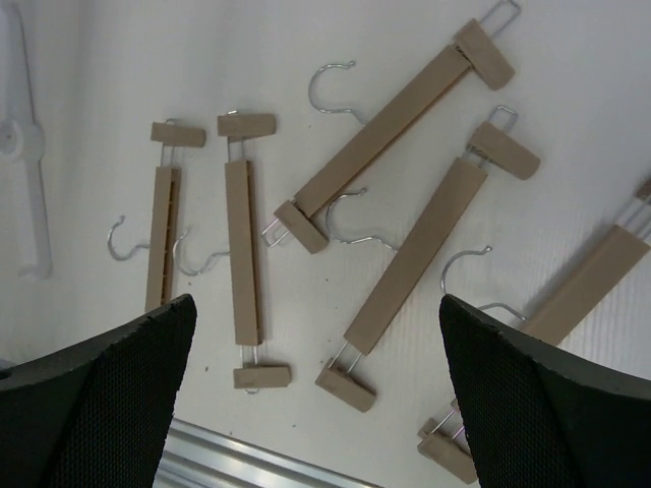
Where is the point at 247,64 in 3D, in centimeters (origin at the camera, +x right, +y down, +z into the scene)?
(-8.0, -18.8, 40.8)

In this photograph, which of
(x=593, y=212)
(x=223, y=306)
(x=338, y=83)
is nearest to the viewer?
(x=593, y=212)

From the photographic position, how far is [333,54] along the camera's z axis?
37.4cm

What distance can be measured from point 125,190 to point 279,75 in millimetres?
233

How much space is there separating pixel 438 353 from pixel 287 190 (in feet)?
0.68

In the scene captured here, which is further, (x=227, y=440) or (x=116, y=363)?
(x=227, y=440)

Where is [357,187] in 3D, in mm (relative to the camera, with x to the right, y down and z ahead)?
(30, -55, 369)

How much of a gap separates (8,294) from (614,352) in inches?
28.49

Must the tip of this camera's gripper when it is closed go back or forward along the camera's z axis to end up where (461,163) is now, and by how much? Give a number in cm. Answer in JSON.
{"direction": "forward", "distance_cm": 17.5}

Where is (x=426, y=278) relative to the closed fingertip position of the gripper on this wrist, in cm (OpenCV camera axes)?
(9.2, 0.7, 20.0)

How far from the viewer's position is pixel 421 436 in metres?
0.35

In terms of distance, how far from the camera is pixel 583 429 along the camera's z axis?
67 millimetres

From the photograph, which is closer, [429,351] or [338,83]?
[429,351]

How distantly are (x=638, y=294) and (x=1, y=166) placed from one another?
2.451 feet

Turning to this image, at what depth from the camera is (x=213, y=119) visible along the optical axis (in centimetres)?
42.5

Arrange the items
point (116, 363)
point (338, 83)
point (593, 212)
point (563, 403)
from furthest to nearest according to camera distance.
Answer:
point (338, 83)
point (593, 212)
point (116, 363)
point (563, 403)

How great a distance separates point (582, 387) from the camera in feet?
0.22

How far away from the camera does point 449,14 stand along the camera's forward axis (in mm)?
335

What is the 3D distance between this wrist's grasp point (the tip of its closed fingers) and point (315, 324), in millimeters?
247

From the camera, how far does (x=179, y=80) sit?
44.1 centimetres

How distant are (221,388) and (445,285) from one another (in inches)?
10.40

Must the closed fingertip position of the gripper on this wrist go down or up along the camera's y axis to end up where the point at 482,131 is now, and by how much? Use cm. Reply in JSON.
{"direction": "up", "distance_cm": 11.0}

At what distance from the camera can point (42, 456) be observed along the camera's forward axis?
0.07m

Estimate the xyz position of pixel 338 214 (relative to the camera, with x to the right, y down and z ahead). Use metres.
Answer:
(0.012, -0.032, 0.377)

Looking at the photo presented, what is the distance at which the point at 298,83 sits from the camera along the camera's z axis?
0.39 m

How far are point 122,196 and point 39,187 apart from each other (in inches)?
5.80

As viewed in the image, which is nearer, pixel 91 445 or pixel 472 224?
pixel 91 445
